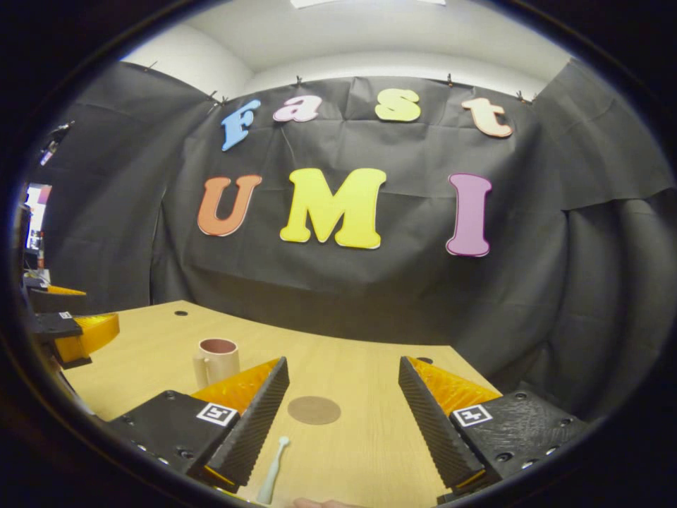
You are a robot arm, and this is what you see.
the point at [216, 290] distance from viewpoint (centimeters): 85.6
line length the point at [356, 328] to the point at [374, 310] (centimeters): 9.9
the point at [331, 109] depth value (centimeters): 87.7
